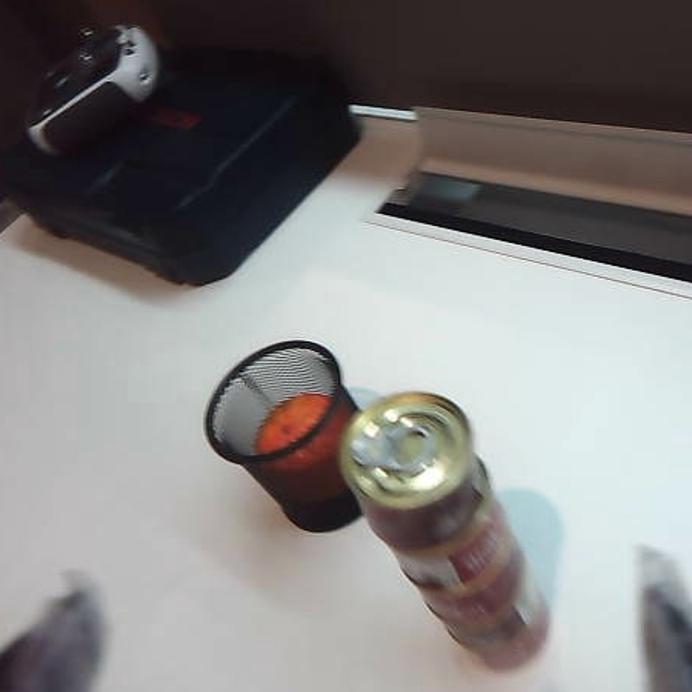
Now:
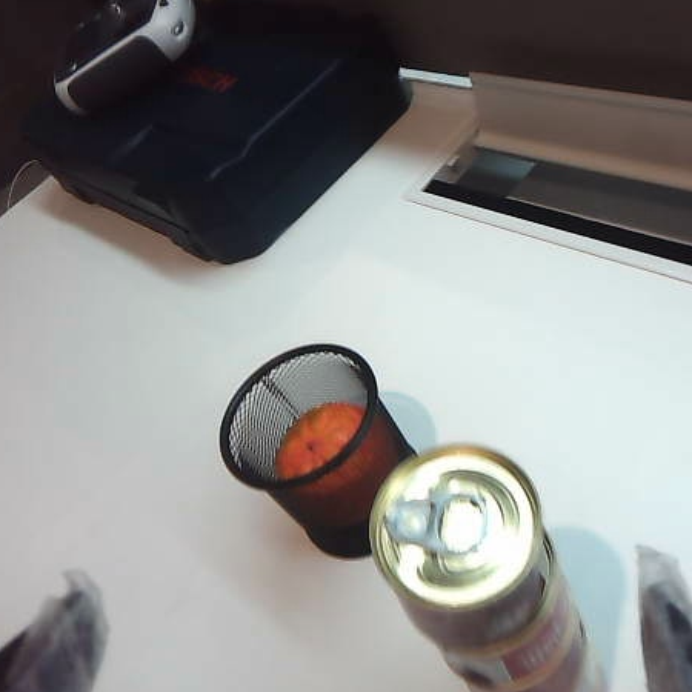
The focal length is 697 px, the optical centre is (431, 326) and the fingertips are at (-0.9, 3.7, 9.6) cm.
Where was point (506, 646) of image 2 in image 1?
[451, 546]
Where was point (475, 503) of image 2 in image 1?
[421, 434]
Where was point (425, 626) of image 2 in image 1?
[384, 531]
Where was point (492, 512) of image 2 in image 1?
[435, 440]
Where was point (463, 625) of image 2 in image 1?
[415, 525]
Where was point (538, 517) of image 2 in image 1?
[471, 441]
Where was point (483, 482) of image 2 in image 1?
[427, 419]
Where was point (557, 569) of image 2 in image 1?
[492, 493]
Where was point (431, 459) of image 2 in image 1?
[384, 404]
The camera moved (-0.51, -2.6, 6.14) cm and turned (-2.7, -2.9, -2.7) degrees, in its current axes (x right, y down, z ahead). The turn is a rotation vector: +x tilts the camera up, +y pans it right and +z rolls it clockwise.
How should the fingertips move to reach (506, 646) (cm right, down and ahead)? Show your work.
In image 1: (451, 546)
Lens distortion: small
Without the rotation = (451, 546) rotated by (2.7, 2.9, 2.7) degrees = (476, 512)
Disparity in y = 512 - 646 = -134 px
Pixels from centre = 512 - 326 = 186 px
Depth = (focal length * move down - pixels from centre * move ahead) / disparity = (697 * (-2.6) - 186 * 6.14) / (-134) = (-1812.2 - 1142.04) / (-134) = -2954.24 / (-134) = 22.0 cm
Right of the camera = (x - centre x) * depth / focal length = (506 - 431) * 22.0 / 697 = 2.4 cm
Down from the camera = (y - centre y) * depth / focal length = (646 - 326) * 22.0 / 697 = 10.1 cm
Offset = (right, down, depth) - fingertips = (2.4, 10.1, 22.0) - (-0.9, 3.7, 9.6) = (3.3, 6.4, 12.4) cm
Is that point where the fingertips would close? no
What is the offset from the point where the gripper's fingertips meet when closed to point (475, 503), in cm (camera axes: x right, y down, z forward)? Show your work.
In image 1: (421, 434)
Lens distortion: small
Without the rotation = (421, 434) rotated by (2.7, 2.9, 2.7) degrees = (452, 401)
Disparity in y = 401 - 503 = -102 px
Pixels from centre = 401 - 326 = 75 px
Depth = (focal length * move down - pixels from centre * move ahead) / disparity = (697 * (-2.6) - 75 * 6.14) / (-102) = (-1812.2 - 460.5) / (-102) = -2272.7 / (-102) = 22.3 cm
Right of the camera = (x - centre x) * depth / focal length = (475 - 431) * 22.3 / 697 = 1.4 cm
Down from the camera = (y - centre y) * depth / focal length = (503 - 326) * 22.3 / 697 = 5.7 cm
Offset = (right, down, depth) - fingertips = (1.4, 5.7, 22.3) - (-0.9, 3.7, 9.6) = (2.3, 2.0, 12.7) cm
Is that point where the fingertips would close? no
